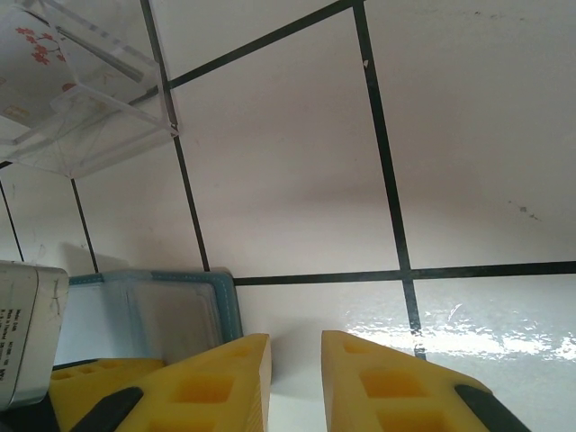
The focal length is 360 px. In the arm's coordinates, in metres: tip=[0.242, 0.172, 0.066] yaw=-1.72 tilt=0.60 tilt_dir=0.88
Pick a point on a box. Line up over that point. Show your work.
Box: at (90, 108)
Going straight down, the gripper lands at: (366, 285)
Gap right in the image: about -0.143 m
Gap up in the image: about 0.079 m
Image right, in the arm's axes = (cos(yaw), sin(yaw)) = (cos(-1.72), sin(-1.72)) = (-0.149, -0.989)
Image up, in the arm's axes = (-sin(yaw), cos(yaw)) = (0.989, -0.149)
Move = gap right * image right + gap up * image up = -0.143 * (-0.149, -0.989) + 0.079 * (0.989, -0.149) = (0.099, 0.130) m
Goal = tip + move = (0.242, 0.172) + (0.099, 0.130) = (0.341, 0.302) m
Distance to move = sqrt(0.099^2 + 0.130^2) = 0.163 m
Lined up to begin with (within 0.02 m)? 0.163 >= 0.02, so no
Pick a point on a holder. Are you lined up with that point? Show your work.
Holder: at (216, 306)
Going straight down, the gripper lands at: (366, 285)
Gap right in the image: about -0.077 m
Gap up in the image: about -0.023 m
Image right, in the arm's axes = (cos(yaw), sin(yaw)) = (cos(-1.72), sin(-1.72)) = (-0.149, -0.989)
Image up, in the arm's axes = (-sin(yaw), cos(yaw)) = (0.989, -0.149)
Move = gap right * image right + gap up * image up = -0.077 * (-0.149, -0.989) + (-0.023) * (0.989, -0.149) = (-0.011, 0.080) m
Goal = tip + move = (0.242, 0.172) + (-0.011, 0.080) = (0.231, 0.252) m
Distance to move = sqrt((-0.011)^2 + 0.080^2) = 0.081 m
Lined up (within 0.02 m)? 0.081 >= 0.02, so no
